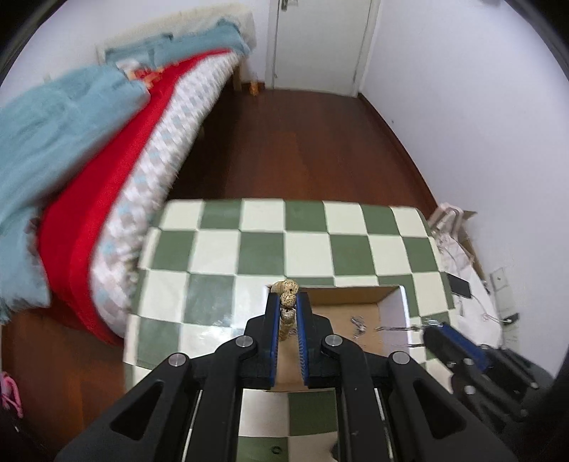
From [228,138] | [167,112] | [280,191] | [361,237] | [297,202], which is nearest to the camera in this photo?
[361,237]

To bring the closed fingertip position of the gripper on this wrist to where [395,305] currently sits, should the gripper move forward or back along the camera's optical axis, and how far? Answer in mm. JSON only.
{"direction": "forward", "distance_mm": 130}

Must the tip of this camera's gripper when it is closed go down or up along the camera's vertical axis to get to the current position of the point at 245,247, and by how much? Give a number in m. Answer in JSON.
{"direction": "up", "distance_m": 0.025}

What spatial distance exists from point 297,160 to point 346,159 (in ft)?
0.98

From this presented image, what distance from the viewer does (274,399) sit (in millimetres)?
231

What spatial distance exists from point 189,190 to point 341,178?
2.571 feet

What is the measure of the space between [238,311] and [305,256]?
0.13 metres

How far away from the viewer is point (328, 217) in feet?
1.28

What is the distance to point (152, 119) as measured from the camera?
0.48 meters

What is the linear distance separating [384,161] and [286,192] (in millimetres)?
740

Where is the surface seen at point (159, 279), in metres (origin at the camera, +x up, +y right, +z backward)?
(-0.061, -0.201, -0.300)

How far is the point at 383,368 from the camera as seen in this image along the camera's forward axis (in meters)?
0.06

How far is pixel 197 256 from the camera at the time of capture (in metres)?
0.33

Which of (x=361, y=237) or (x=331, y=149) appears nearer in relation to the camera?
(x=361, y=237)

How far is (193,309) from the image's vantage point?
0.28 meters

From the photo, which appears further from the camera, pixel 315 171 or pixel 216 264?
pixel 315 171

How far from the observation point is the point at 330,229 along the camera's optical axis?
14.84 inches

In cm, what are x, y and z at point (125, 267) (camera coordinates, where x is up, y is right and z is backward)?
(-4.7, -28.5, -30.9)

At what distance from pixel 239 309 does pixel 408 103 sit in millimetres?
1573

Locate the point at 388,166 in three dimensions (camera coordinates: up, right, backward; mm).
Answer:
(474, 650, -1227)

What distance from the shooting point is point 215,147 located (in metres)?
1.17

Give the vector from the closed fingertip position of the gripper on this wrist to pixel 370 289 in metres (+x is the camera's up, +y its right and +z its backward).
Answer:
(-0.028, 0.108, -0.131)

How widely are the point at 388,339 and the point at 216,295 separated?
25.7cm

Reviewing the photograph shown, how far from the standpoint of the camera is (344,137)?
134.2 centimetres

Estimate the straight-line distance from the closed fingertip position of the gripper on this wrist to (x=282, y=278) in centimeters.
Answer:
19.4

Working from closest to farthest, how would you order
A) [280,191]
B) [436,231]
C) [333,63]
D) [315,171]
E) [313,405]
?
[313,405], [436,231], [280,191], [315,171], [333,63]

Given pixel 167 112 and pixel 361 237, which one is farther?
pixel 167 112
